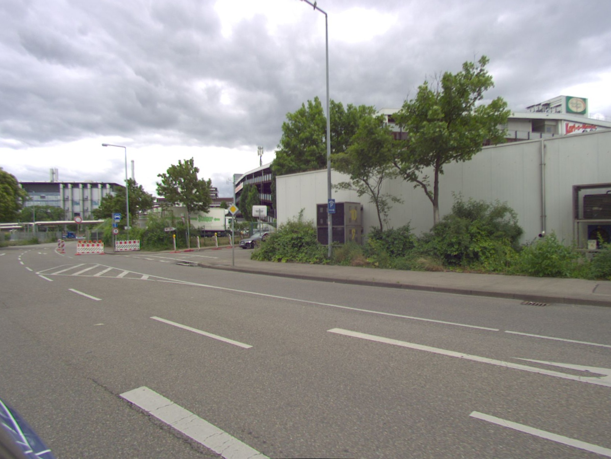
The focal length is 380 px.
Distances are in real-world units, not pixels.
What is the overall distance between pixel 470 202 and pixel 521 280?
592 centimetres

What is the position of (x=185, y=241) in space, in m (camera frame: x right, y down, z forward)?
(-12.01, 1.15, 38.47)

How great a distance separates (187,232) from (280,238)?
20.8 m

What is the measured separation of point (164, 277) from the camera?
14157 millimetres

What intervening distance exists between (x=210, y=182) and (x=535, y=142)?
107 ft

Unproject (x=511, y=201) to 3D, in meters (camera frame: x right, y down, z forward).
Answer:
(8.01, -1.07, 14.57)

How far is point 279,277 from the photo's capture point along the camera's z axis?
45.9ft

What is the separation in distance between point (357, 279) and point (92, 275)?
1034 cm

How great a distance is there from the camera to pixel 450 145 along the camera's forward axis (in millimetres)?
12207

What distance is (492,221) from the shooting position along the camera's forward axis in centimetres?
1355

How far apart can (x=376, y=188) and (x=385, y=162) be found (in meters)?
3.50

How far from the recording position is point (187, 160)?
39.7 m

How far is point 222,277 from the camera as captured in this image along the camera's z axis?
553 inches

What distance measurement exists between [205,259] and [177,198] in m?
18.0

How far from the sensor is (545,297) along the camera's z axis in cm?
845

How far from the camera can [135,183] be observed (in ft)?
157

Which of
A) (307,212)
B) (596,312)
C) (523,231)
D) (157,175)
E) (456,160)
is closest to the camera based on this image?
(596,312)

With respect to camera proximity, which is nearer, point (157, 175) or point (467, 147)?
point (467, 147)

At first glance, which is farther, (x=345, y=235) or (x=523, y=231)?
(x=345, y=235)

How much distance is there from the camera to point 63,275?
14974mm

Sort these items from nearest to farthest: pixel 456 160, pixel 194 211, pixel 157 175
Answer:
pixel 456 160, pixel 157 175, pixel 194 211

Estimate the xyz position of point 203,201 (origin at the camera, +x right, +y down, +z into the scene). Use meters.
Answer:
(-10.96, -2.91, 41.30)

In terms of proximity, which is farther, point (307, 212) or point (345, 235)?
point (307, 212)
